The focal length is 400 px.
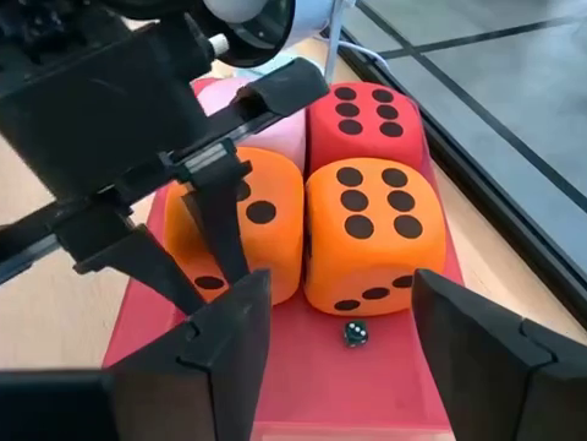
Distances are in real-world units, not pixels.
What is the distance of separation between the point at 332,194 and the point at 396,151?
0.221 ft

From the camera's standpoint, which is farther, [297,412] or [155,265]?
[297,412]

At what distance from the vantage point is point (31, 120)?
0.123 metres

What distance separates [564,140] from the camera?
174.8 centimetres

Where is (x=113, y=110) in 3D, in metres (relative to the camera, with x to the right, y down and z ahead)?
(-0.057, -0.035, 0.129)

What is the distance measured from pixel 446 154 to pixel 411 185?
13.9 cm

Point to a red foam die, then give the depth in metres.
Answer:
(361,118), 0.284 metres

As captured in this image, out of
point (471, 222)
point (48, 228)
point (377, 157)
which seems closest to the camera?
point (48, 228)

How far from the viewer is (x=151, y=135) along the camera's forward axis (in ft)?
0.450

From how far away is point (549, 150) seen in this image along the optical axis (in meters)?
1.699

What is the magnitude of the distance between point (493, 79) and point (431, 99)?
1.442 feet

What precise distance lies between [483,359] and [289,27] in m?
0.296

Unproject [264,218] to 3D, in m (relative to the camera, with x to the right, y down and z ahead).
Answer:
(-0.016, -0.001, 0.223)

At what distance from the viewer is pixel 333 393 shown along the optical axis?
24.5cm

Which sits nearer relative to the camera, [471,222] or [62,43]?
[62,43]

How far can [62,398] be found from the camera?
3.4cm

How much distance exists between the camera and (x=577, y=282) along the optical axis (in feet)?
0.944

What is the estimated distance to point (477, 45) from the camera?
218.2cm
